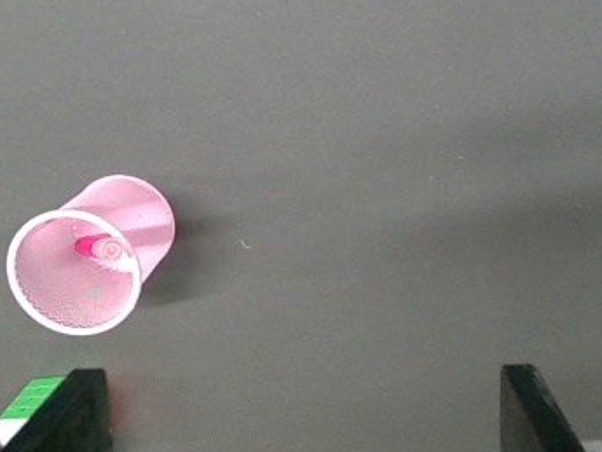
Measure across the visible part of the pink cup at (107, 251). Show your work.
Real span: about 12.5 cm
Opposite edges: (19, 304), (172, 213)
Apparent span = sqrt((172 - 19)^2 + (304 - 213)^2) = 178 px
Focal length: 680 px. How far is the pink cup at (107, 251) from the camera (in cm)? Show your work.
Distance = focal length * real span / apparent span = 680 * 12.5 / 178 = 47.8 cm
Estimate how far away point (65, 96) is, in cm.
51.7
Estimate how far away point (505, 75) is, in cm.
50.0
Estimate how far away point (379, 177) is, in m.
0.523
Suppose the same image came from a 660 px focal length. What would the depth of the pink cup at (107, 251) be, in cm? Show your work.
Distance = focal length * real span / apparent span = 660 * 12.5 / 178 = 46.3 cm
